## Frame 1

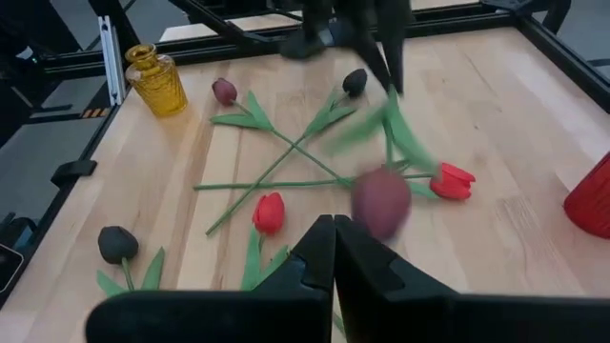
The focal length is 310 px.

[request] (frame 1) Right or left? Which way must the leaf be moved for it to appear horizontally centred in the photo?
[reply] right
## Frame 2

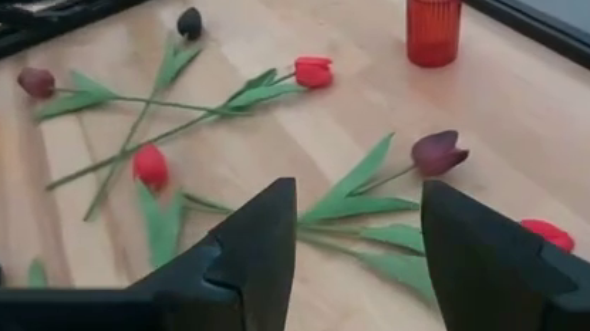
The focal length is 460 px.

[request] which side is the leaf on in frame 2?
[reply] right
